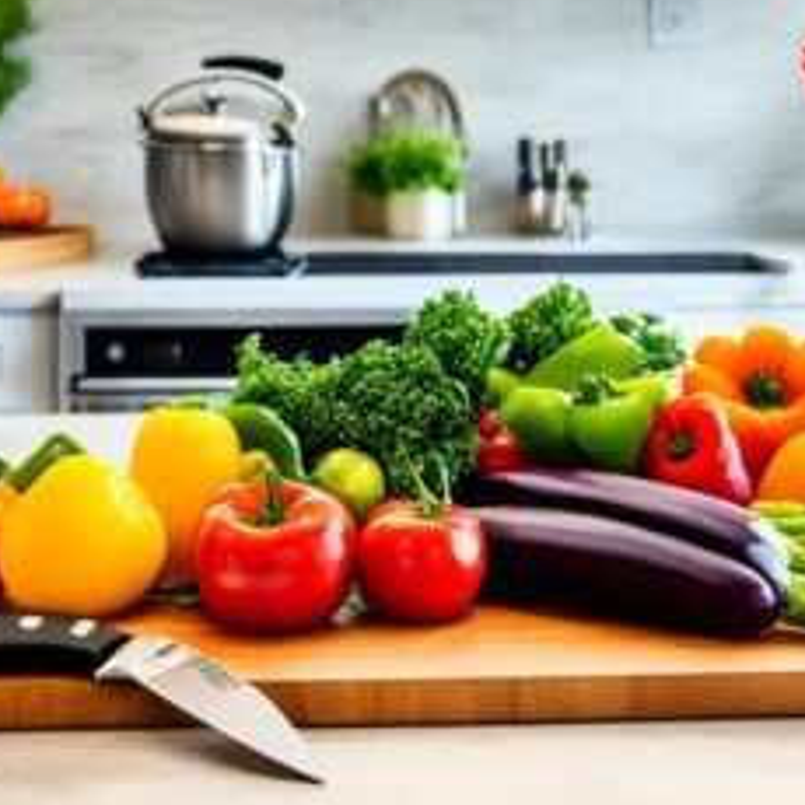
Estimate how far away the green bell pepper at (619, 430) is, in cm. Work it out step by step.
Edges: (570, 403), (666, 402)
Actual size ≈ 6.9 cm
Apparent size = sqrt((666 - 570)^2 + (403 - 402)^2) = 96 px
Focal length ≈ 2160 px
Distance from the camera = focal length * actual size / apparent size = 2160 * 6.9 / 96 = 155.2 cm
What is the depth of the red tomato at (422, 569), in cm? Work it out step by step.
Edges: (355, 562), (487, 562)
Actual size ≈ 8.1 cm
Apparent size = 487 - 355 = 132 px
Distance from the camera = focal length * actual size / apparent size = 2160 * 8.1 / 132 = 132.5 cm
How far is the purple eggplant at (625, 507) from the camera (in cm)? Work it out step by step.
Edges: (480, 473), (790, 575)
Actual size ≈ 21.1 cm
Apparent size = sqrt((790 - 480)^2 + (575 - 473)^2) = 326 px
Distance from the camera = focal length * actual size / apparent size = 2160 * 21.1 / 326 = 139.8 cm
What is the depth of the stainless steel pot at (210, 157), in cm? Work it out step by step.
Edges: (227, 55), (227, 260)
Actual size ≈ 35.9 cm
Apparent size = 260 - 55 = 205 px
Distance from the camera = focal length * actual size / apparent size = 2160 * 35.9 / 205 = 378.3 cm
